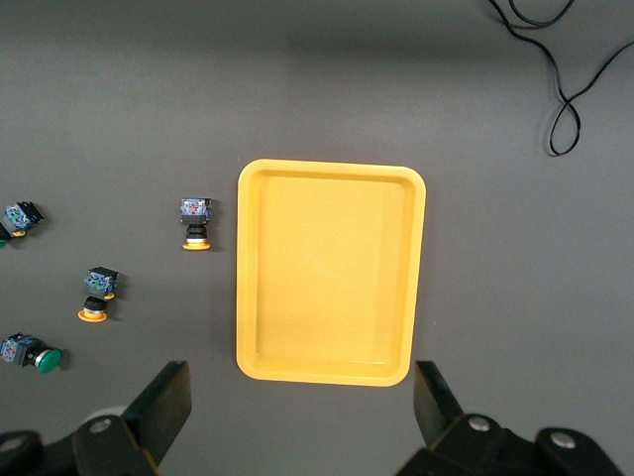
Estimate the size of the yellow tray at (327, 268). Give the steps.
Actual size ≈ 33.7 cm
Opposite edges: (322, 383), (333, 162)
Size in the image = √((333 − 322)² + (383 − 162)²) = 221 px
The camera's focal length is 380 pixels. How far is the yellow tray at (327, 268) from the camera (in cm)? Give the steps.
Distance = focal length × actual size / size in the image = 380 × 33.7 / 221 = 57.9 cm
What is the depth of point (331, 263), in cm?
58.7
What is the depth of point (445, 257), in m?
0.58
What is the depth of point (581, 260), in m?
0.58
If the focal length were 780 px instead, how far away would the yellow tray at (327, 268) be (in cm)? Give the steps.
Distance = focal length × actual size / size in the image = 780 × 33.7 / 221 = 118.9 cm
